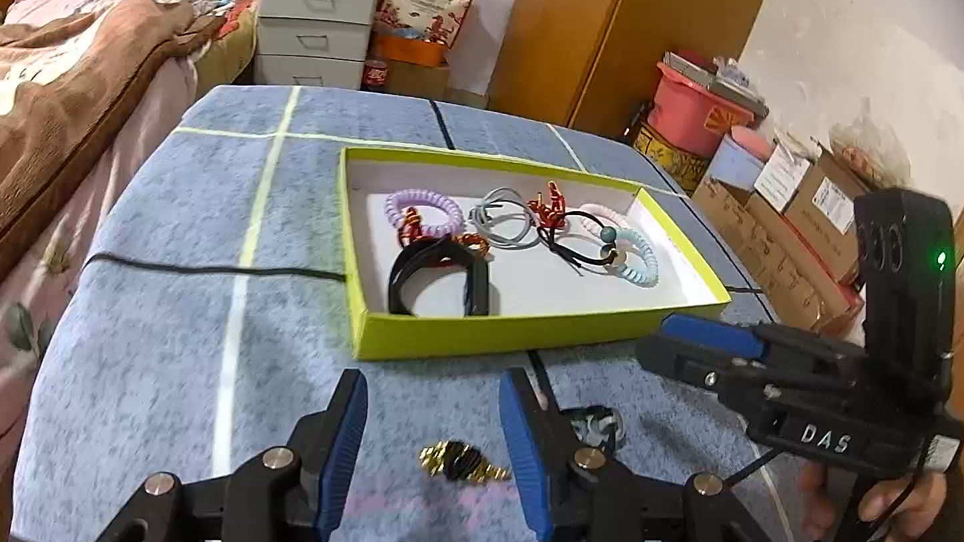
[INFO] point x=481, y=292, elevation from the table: 0.8 inches.
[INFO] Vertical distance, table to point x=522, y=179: 0.9 inches.
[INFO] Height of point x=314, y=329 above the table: 0.0 inches.
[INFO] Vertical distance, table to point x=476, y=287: 0.8 inches.
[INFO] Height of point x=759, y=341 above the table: 3.0 inches.
